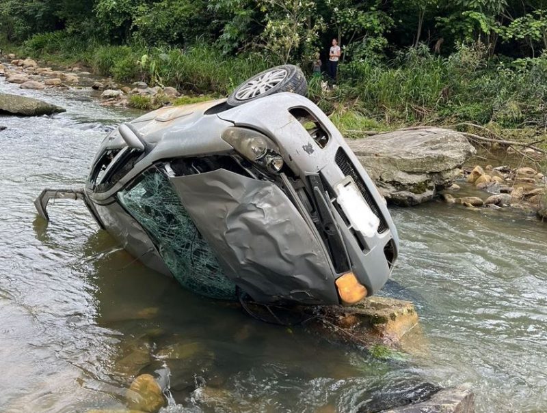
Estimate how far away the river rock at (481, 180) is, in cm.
878.9
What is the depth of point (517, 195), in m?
7.992
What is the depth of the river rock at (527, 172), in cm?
918.8
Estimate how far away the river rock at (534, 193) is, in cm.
794.1
